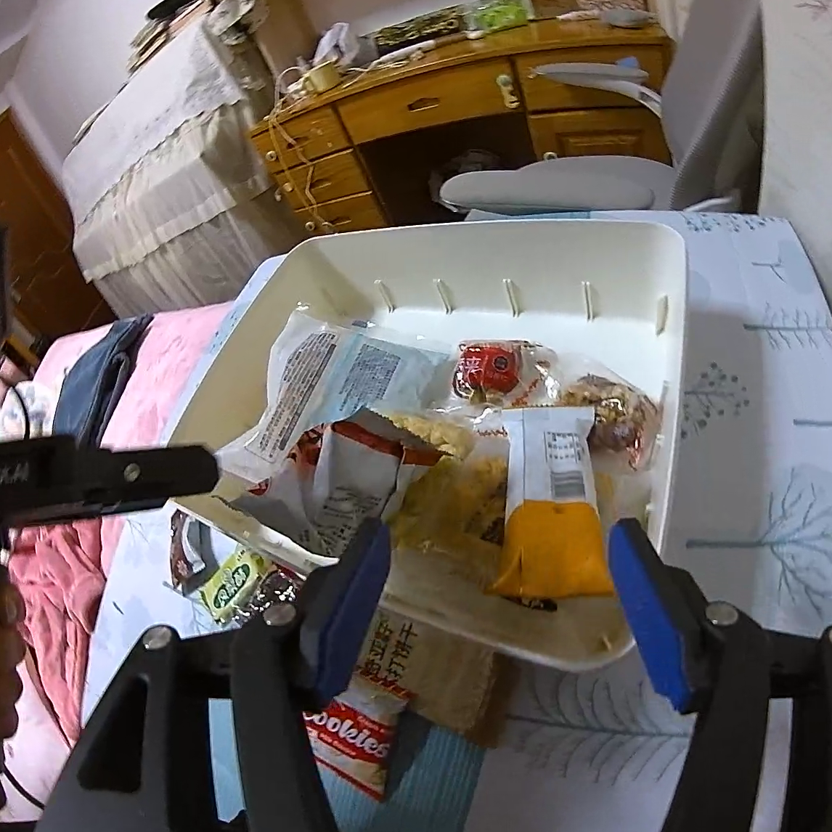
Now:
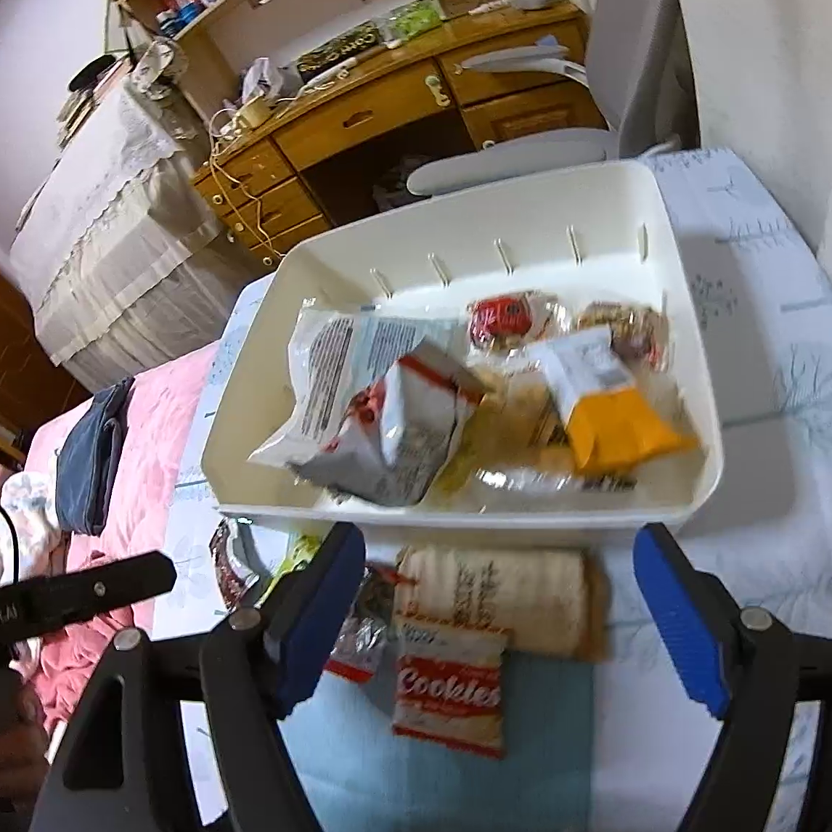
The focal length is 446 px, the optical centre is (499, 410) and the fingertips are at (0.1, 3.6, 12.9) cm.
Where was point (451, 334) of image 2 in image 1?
[436, 371]
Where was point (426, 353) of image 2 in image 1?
[368, 419]
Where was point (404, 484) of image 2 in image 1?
[327, 540]
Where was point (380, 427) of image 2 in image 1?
[313, 480]
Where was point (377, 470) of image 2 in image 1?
[302, 522]
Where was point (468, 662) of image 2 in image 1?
[366, 713]
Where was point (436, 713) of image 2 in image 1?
[329, 745]
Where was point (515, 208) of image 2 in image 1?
[533, 249]
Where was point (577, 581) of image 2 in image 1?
[486, 670]
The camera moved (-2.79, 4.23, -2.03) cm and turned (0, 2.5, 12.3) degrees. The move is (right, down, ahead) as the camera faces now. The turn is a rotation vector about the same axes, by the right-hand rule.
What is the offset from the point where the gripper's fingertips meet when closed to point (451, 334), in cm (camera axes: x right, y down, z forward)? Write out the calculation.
Match in image 1: (436, 371)
Lens distortion: small
With the camera's turn undone = (436, 371) rotated by (0, -2.5, -12.3) degrees = (409, 387)
Shift in y = 387 - 334 = 53 px
Pixels from centre = 387 - 410 = -23 px
Depth = (focal length * move down - pixels from centre * move ahead) / shift = (446 * 4.23 - (-23) * (-2.03)) / 53 = (1886.58 - 46.69) / 53 = 1839.89 / 53 = 34.7 cm
Right of the camera = (x - centre x) * depth / focal length = (451 - 499) * 34.7 / 446 = -3.7 cm
Down from the camera = (y - centre y) * depth / focal length = (334 - 410) * 34.7 / 446 = -5.9 cm
From the fingertips = (right, down, depth) - fingertips = (-3.7, -5.9, 34.7) - (0.1, 3.6, 12.9) = (-3.8, -9.5, 21.8) cm
Between the fingers? no
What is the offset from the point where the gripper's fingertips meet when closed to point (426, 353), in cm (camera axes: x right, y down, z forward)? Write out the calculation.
Match in image 1: (368, 419)
Lens distortion: small
With the camera's turn undone = (368, 419) rotated by (0, -2.5, -12.3) degrees = (352, 449)
Shift in y = 449 - 353 = 96 px
Pixels from centre = 449 - 410 = 39 px
Depth = (focal length * move down - pixels from centre * move ahead) / shift = (446 * 4.23 - 39 * (-2.03)) / 96 = (1886.58 - (-79.17)) / 96 = 1965.75 / 96 = 20.5 cm
Right of the camera = (x - centre x) * depth / focal length = (426 - 499) * 20.5 / 446 = -3.4 cm
Down from the camera = (y - centre y) * depth / focal length = (353 - 410) * 20.5 / 446 = -2.6 cm
From the fingertips = (right, down, depth) - fingertips = (-3.4, -2.6, 20.5) - (0.1, 3.6, 12.9) = (-3.5, -6.2, 7.6) cm
Between the fingers? no
